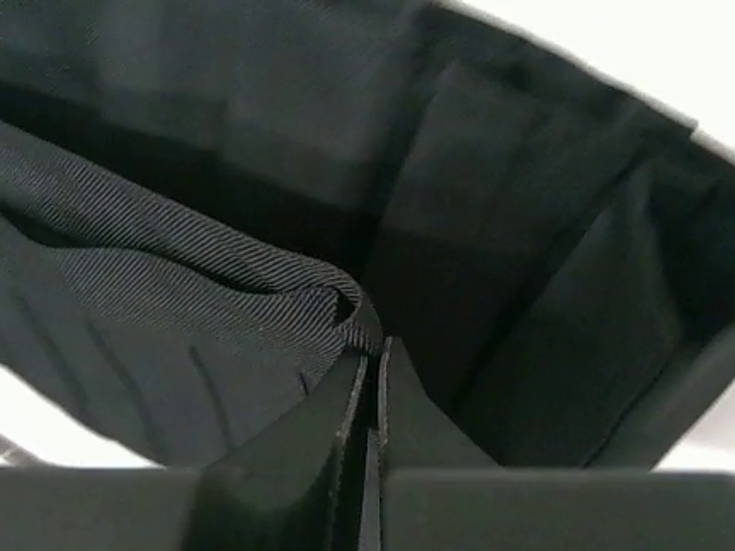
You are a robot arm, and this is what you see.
1. Tell me if the point at (596, 295) is beyond 20 cm from the camera. Yes or no?
No
2. what depth is the point at (363, 136) at
A rough figure will do. Reply in plain English.
The distance from the camera to the point at (363, 136) is 19 cm.
3. Give the depth of the fabric at (541, 237) relative to the camera. A rough figure will do. Reply in plain English.
The camera is separated from the fabric at (541, 237) by 18 cm.
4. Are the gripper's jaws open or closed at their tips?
nearly closed
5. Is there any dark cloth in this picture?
Yes, dark cloth fills most of the picture.
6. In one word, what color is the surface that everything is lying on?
White
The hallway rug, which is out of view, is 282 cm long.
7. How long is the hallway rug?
The hallway rug is 282 cm long.
